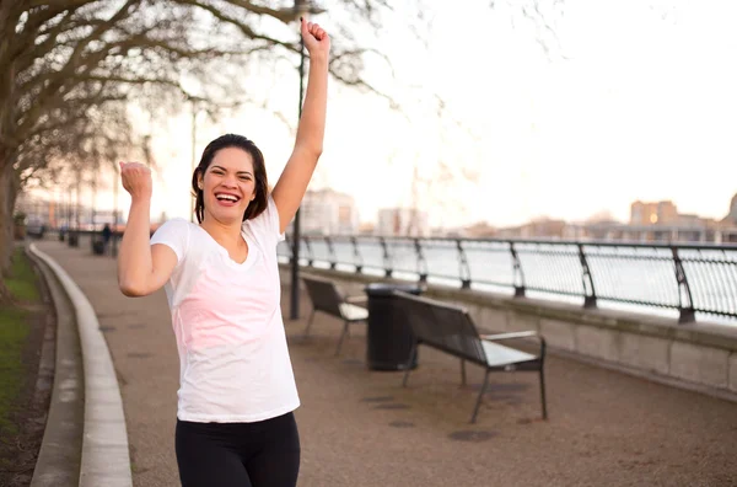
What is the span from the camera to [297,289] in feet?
48.5

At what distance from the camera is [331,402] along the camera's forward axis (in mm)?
7703

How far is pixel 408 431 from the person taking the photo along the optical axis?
6.61 m

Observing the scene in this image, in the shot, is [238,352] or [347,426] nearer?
[238,352]

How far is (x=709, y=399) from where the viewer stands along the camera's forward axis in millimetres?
7820

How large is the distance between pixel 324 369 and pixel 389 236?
28.7 ft

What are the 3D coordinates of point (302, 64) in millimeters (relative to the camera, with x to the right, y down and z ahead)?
(-1094, -2975, 13898)

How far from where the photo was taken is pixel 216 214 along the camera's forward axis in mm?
2404

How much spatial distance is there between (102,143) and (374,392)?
17.6 m

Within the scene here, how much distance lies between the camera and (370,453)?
19.4 ft

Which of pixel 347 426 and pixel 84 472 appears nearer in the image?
pixel 84 472

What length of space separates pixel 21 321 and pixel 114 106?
9.62 m

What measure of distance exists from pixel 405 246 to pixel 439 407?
9.99 m

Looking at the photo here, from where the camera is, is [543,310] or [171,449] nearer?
[171,449]

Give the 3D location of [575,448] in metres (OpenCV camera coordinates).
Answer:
(1.51, 1.49, 6.08)

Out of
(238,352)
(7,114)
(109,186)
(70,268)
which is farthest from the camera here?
(109,186)

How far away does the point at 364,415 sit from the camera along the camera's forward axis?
7184 mm

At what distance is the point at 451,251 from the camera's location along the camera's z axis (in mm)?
15203

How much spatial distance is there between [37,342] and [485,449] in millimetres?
7059

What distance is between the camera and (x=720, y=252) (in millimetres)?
8656

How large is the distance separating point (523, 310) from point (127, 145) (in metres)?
13.0

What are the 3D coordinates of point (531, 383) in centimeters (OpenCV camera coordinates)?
(170, 146, 873)

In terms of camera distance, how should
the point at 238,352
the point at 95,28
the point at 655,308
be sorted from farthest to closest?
the point at 95,28
the point at 655,308
the point at 238,352
